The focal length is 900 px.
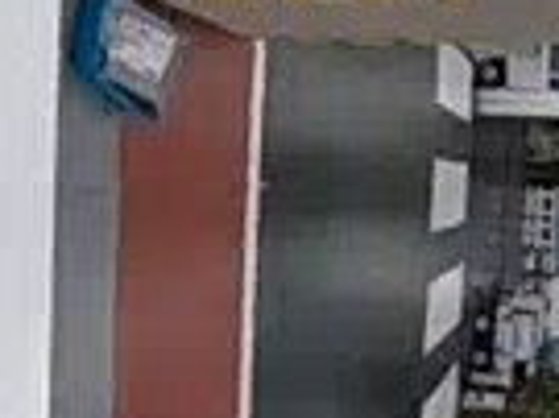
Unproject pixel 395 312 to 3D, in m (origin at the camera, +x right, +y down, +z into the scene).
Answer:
(0.727, 0.636, 5.471)

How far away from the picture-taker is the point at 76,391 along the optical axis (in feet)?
6.986

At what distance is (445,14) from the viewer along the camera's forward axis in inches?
87.99

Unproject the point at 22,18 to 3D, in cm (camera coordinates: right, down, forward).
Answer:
(-11.8, -9.0, 44.3)

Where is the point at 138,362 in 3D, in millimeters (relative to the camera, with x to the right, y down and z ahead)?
(-354, 400, 2412)

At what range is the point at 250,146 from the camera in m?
3.083

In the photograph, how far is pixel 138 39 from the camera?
6.613ft

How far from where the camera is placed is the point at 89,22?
1967 millimetres

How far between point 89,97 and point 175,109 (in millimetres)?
463

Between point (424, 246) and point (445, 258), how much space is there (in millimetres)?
879

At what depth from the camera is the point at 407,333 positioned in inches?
231.47

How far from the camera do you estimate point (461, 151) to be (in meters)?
7.824

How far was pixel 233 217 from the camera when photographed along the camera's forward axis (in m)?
2.986

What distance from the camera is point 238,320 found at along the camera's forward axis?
10.048 ft
